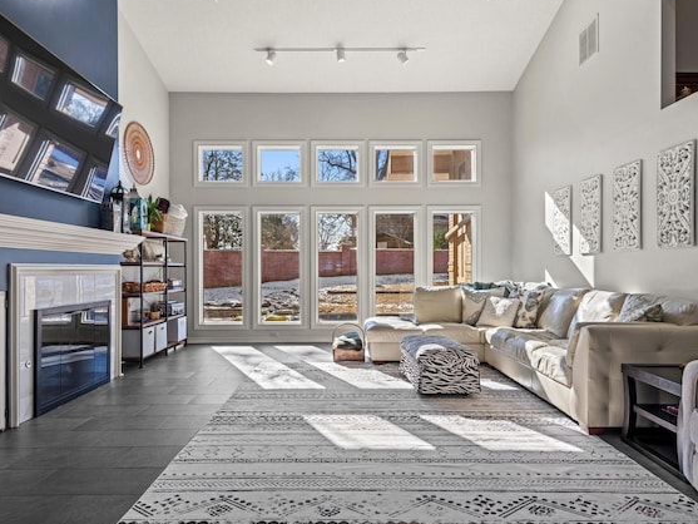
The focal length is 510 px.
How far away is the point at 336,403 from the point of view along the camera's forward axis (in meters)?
4.19

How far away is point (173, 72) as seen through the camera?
727 centimetres

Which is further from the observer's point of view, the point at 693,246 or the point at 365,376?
the point at 365,376

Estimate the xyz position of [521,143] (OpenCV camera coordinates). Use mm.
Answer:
(2501, -1711, 7365)

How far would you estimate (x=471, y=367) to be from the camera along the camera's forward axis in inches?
171

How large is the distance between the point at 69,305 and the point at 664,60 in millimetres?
5336

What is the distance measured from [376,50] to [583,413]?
17.3 ft

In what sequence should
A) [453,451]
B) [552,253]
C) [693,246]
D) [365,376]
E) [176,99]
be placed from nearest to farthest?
[453,451] < [693,246] < [365,376] < [552,253] < [176,99]

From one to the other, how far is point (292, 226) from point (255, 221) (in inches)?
22.3

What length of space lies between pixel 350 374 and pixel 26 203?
10.6ft

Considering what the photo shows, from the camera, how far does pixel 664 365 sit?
10.4 feet

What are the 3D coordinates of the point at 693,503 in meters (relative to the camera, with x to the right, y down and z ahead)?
(1.62, 1.14, 2.39)

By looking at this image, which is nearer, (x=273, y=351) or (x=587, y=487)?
(x=587, y=487)

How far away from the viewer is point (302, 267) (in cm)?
781

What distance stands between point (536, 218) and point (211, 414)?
16.1ft

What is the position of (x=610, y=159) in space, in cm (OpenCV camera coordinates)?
(254, -99, 493)

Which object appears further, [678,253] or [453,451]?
[678,253]

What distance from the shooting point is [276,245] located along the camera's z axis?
784 cm

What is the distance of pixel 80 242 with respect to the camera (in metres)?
4.49

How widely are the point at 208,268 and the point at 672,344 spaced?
6.22 metres

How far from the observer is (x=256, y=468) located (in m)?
2.86

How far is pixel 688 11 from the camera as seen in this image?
15.6 feet

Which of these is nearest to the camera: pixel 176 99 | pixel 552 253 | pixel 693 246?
pixel 693 246
